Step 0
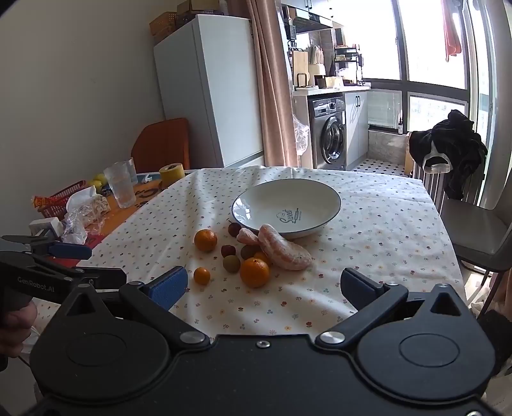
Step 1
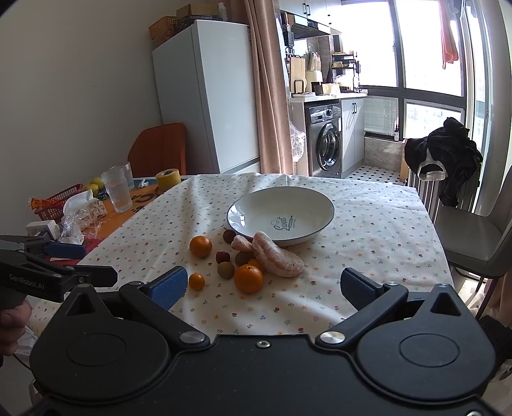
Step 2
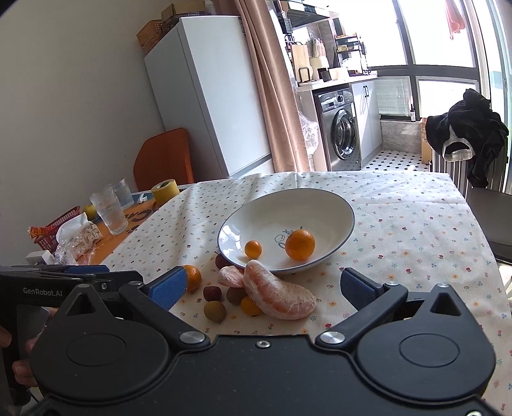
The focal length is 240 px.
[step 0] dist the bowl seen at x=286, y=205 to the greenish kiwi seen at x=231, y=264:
203 mm
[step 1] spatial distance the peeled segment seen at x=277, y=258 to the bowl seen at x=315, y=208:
182 mm
